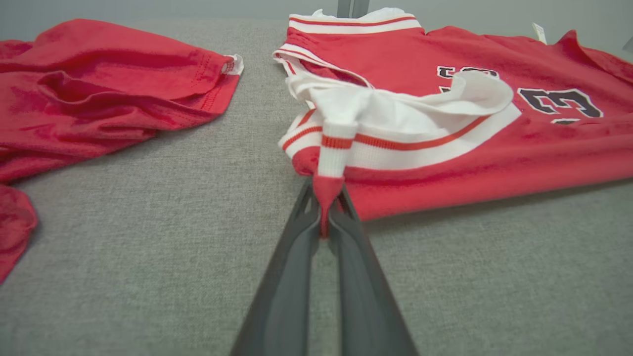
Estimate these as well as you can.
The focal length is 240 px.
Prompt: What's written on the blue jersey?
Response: The jersey isn't blue; it's red with white trim, and its dark, white-edged lettering is only partly visible.

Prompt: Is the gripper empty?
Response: No, it's pinching fabric.

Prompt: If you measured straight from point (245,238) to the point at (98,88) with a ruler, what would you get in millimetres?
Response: 122 mm

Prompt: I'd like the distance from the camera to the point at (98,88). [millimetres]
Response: 135 mm

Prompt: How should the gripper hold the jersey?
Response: Pinch a fold of fabric firmly.

